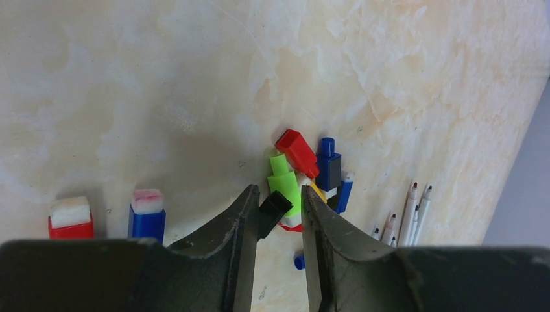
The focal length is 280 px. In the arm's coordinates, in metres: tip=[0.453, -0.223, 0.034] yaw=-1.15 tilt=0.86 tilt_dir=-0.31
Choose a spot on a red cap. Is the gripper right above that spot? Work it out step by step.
Red cap: at (291, 144)
Where the gripper would land: (276, 190)
Error right in the picture ≈ 0.012 m
Error up in the picture ≈ 0.024 m
Picture right, in the arm's axes = (cos(yaw), sin(yaw)) = (cos(-1.15), sin(-1.15)) = (0.408, -0.913)
Picture up, in the arm's axes = (-sin(yaw), cos(yaw)) = (0.913, 0.408)
Move = error right × picture right + error up × picture up = 0.012 × (0.408, -0.913) + 0.024 × (0.913, 0.408) = (0.027, -0.001) m
New position = tip + move = (0.453, -0.223) + (0.027, -0.001) = (0.480, -0.224) m
Distance to move = √(0.027² + (-0.001)²) = 0.027 m
Lined up (within 0.02 m)? 0.027 ≥ 0.02, so no
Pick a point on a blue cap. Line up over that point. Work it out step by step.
Blue cap: at (327, 141)
Where the gripper would land: (276, 190)
Error right in the picture ≈ 0.045 m
Error up in the picture ≈ 0.020 m
Picture right, in the arm's axes = (cos(yaw), sin(yaw)) = (cos(-1.15), sin(-1.15)) = (0.408, -0.913)
Picture up, in the arm's axes = (-sin(yaw), cos(yaw)) = (0.913, 0.408)
Move = error right × picture right + error up × picture up = 0.045 × (0.408, -0.913) + 0.020 × (0.913, 0.408) = (0.037, -0.033) m
New position = tip + move = (0.453, -0.223) + (0.037, -0.033) = (0.490, -0.256) m
Distance to move = √(0.037² + (-0.033)²) = 0.050 m
Lined up before moving (within 0.02 m)? 0.050 ≥ 0.02, so no
